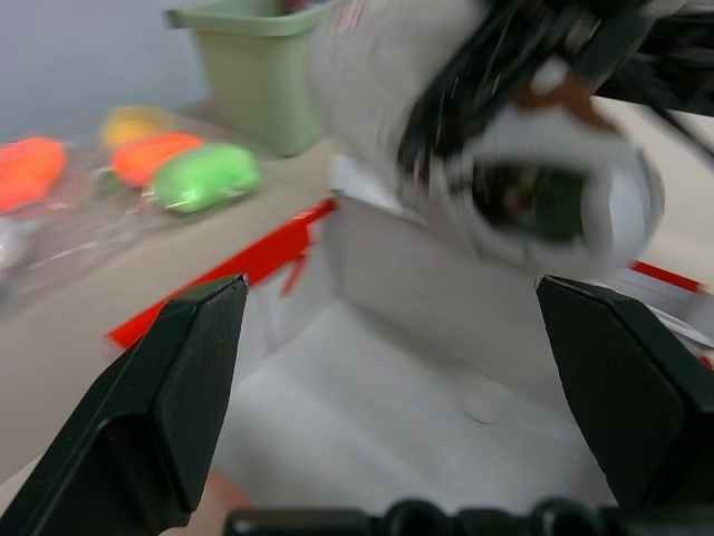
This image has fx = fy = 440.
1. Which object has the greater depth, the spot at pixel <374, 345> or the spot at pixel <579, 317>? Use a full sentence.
Measured from the camera, the farther of the spot at pixel <374, 345> and the spot at pixel <579, 317> is the spot at pixel <374, 345>.
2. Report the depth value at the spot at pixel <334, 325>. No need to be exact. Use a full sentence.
The image puts the spot at pixel <334, 325> at a depth of 0.28 meters.
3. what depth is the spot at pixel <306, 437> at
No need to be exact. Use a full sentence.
Relative to the camera, the spot at pixel <306, 437> sits at a depth of 0.22 meters.
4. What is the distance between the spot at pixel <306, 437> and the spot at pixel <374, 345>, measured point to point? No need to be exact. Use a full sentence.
The real-world distance between the spot at pixel <306, 437> and the spot at pixel <374, 345> is approximately 0.07 meters.
